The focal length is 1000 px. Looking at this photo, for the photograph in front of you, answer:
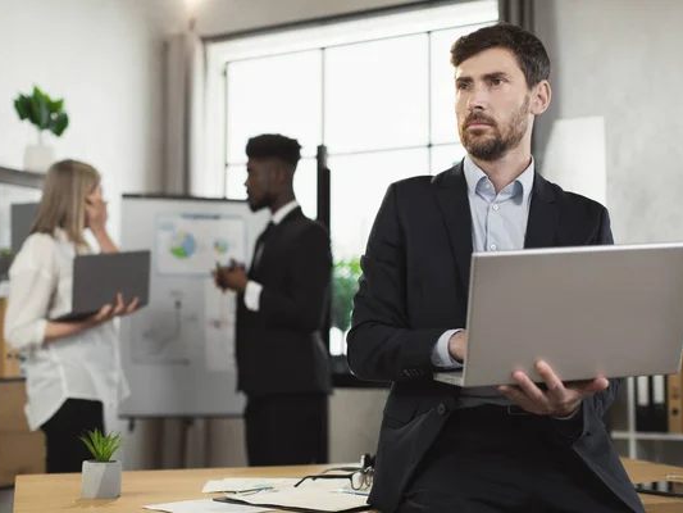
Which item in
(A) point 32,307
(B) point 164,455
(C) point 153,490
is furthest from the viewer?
(B) point 164,455

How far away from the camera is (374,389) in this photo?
5155 millimetres

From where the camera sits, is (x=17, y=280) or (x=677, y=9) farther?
(x=677, y=9)

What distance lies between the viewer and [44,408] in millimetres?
3484

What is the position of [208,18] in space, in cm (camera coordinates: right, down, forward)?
(-78, -140, 589)

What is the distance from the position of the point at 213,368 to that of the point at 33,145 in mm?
1336

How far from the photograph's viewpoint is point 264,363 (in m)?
3.72

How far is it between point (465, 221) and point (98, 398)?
7.31 feet

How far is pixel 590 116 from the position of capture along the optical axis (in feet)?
15.8

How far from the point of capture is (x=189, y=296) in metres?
4.81

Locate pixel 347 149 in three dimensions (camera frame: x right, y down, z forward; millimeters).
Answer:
(36, -592, 5523)

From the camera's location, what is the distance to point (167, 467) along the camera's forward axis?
5425 millimetres

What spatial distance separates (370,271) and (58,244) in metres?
2.21

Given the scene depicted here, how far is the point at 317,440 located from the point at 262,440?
20cm

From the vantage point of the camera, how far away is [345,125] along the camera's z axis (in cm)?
556

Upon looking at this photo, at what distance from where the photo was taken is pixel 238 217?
194 inches

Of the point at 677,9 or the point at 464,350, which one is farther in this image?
the point at 677,9

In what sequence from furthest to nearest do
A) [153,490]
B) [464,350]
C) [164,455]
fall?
[164,455]
[153,490]
[464,350]

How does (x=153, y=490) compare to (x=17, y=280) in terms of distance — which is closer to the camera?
(x=153, y=490)

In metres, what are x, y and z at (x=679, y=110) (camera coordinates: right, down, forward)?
(1.58, -0.68, 4.66)

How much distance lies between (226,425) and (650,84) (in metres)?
2.89

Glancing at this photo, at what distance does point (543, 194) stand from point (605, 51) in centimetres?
339

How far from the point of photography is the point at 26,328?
11.5 ft
